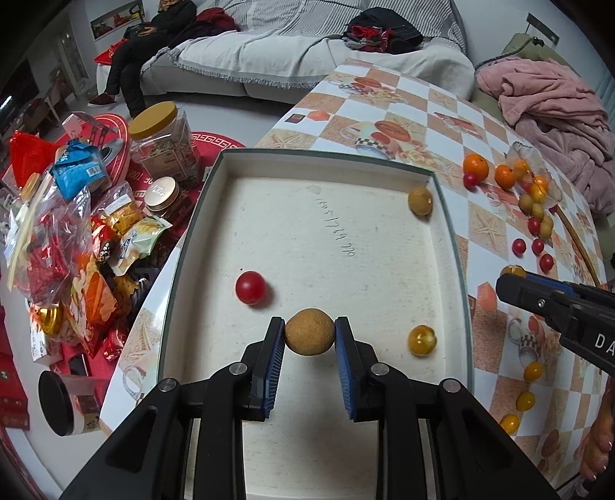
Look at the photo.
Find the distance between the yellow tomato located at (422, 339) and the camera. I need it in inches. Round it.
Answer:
6
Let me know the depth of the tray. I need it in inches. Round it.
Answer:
8
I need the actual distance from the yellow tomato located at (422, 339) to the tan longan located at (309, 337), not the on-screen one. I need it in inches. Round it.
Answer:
4
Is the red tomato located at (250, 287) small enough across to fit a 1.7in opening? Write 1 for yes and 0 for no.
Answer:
1
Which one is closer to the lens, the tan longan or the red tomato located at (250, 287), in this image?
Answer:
tan longan
